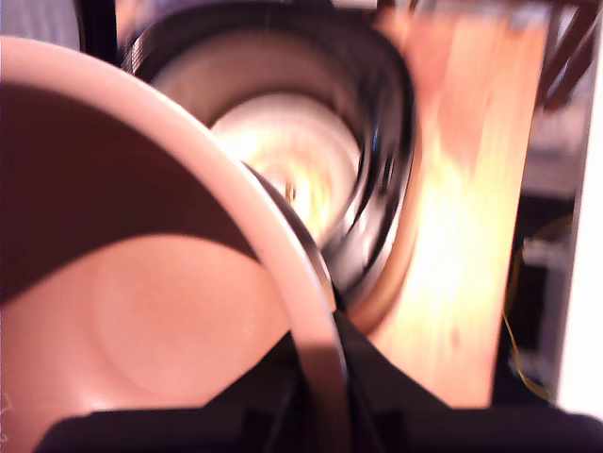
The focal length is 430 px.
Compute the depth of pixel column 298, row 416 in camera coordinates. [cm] 9.5
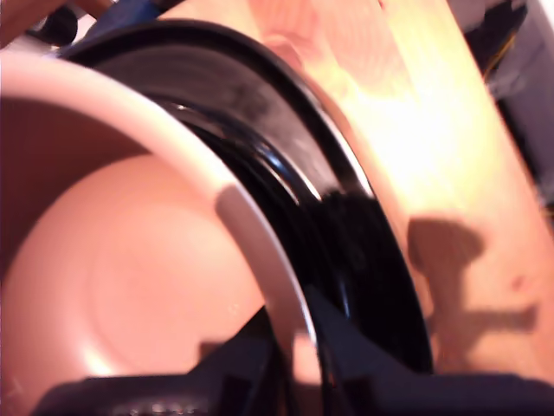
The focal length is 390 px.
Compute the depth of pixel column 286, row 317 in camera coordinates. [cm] 9.3
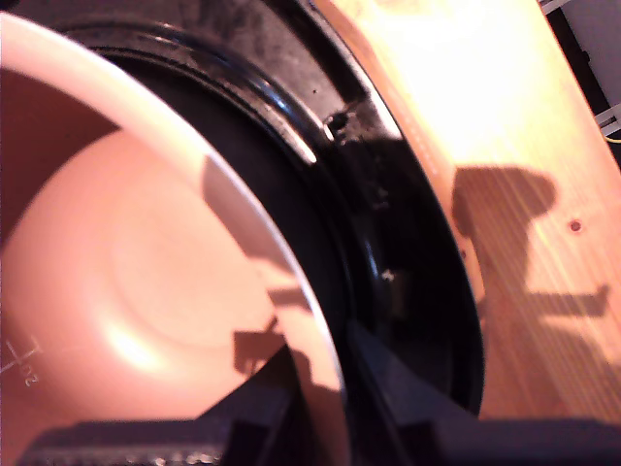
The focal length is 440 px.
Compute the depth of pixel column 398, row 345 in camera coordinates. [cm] 12.6
